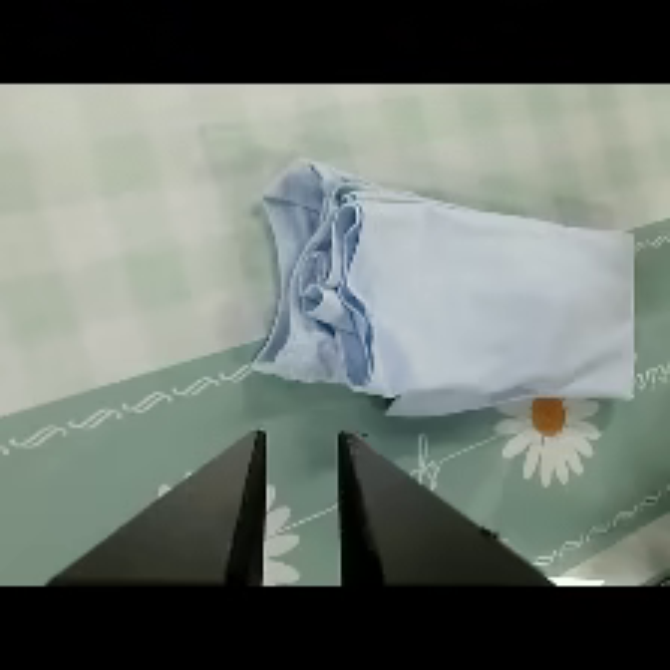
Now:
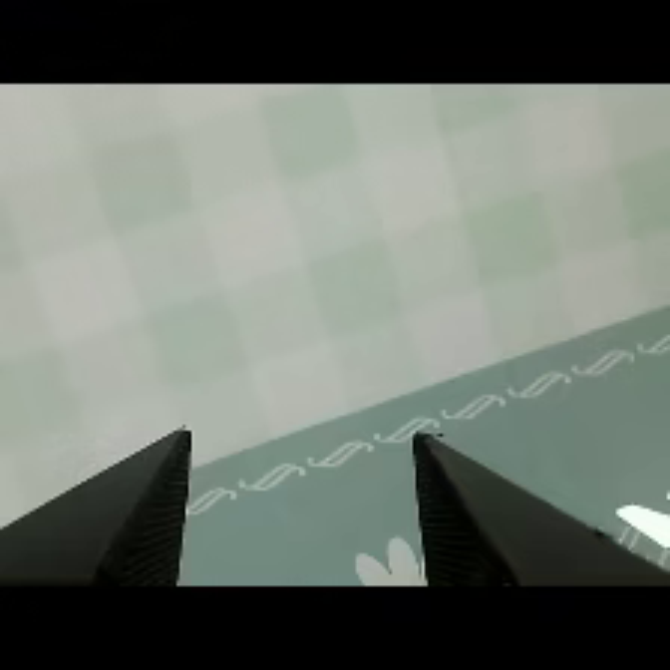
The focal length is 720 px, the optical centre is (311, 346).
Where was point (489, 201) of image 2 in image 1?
[247, 232]
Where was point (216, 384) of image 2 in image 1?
[52, 341]
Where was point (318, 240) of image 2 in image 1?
[131, 245]
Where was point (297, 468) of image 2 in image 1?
[112, 410]
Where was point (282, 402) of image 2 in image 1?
[102, 358]
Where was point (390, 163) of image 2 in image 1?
[181, 200]
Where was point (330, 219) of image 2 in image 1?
[140, 232]
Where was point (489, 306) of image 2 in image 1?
[250, 301]
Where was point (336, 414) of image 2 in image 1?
[143, 370]
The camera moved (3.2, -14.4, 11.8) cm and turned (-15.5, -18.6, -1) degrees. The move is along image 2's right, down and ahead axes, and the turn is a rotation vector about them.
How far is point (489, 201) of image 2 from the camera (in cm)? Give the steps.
In image 1: (247, 232)
Lens distortion: small
Without the rotation = (247, 232) rotated by (15.5, 18.6, 1) degrees = (495, 11)
Parallax in y = 11 - 201 = -190 px
Pixels from centre = 11 - 346 = -335 px
Depth = (focal length * move down - pixels from centre * move ahead) / parallax = (720 * (-14.4) - (-335) * 11.8) / (-190) = (-10368 - (-3953)) / (-190) = -6415 / (-190) = 33.8 cm
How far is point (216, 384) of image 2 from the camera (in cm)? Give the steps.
In image 1: (52, 341)
Lens distortion: small
Without the rotation = (52, 341) rotated by (15.5, 18.6, 1) degrees = (294, 143)
Parallax in y = 143 - 384 = -241 px
Pixels from centre = 143 - 346 = -203 px
Depth = (focal length * move down - pixels from centre * move ahead) / parallax = (720 * (-14.4) - (-203) * 11.8) / (-241) = (-10368 - (-2395.4)) / (-241) = -7972.6 / (-241) = 33.1 cm
